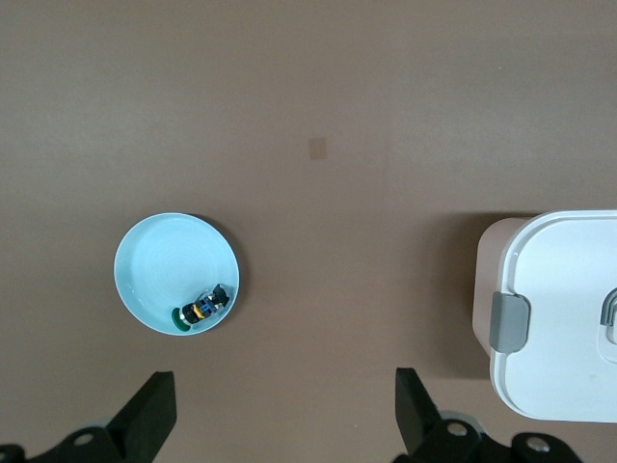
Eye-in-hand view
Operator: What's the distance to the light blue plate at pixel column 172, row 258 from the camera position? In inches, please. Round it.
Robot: approximately 22 inches
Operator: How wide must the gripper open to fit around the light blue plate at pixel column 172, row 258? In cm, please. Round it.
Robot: approximately 18 centimeters
